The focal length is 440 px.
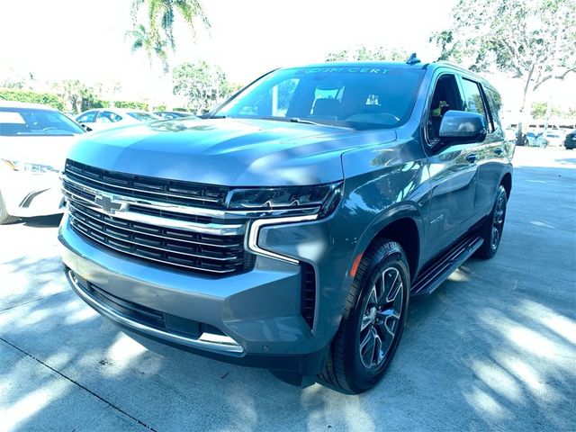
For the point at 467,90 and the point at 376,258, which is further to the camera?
the point at 467,90

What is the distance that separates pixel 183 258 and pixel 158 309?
27 cm

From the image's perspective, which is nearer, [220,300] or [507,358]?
[220,300]

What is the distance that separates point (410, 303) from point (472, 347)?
779mm

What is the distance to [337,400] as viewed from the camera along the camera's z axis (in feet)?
8.24

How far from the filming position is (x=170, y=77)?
81.6 feet

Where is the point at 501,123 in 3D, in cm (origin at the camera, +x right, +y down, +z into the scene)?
(249, -108, 516)

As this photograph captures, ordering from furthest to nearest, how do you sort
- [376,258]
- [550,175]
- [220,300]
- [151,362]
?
[550,175], [151,362], [376,258], [220,300]

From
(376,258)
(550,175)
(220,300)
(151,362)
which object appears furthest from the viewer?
(550,175)

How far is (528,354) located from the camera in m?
3.10

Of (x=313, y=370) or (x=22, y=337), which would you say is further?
(x=22, y=337)

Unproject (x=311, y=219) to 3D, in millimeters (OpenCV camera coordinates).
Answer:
(104, 14, 1922)

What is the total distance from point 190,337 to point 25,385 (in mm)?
1214

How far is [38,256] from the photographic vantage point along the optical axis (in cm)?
466

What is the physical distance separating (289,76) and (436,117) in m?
1.32

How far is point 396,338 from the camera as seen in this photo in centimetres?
280

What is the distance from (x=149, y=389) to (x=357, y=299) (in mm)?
1320

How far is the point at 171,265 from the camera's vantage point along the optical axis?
2.05 metres

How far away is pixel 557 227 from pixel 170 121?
21.4 ft

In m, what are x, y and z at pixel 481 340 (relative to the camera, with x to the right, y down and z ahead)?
(1.43, 0.92, 3.26)

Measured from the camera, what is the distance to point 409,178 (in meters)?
2.62

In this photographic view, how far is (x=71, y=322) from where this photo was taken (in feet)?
10.7

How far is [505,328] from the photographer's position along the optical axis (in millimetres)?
3479
